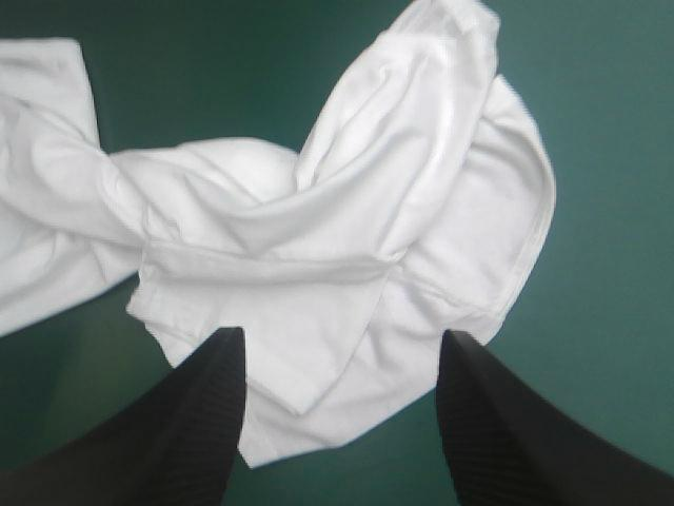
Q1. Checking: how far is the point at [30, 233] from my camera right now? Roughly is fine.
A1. 16 inches

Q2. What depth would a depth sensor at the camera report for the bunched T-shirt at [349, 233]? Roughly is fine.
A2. 15 inches

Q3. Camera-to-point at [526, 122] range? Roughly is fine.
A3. 15 inches

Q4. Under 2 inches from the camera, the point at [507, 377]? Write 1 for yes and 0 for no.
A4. 0

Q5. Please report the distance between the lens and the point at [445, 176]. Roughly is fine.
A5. 15 inches

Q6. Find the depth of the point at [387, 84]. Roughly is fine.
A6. 16 inches

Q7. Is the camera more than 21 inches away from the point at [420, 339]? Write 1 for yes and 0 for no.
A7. 0

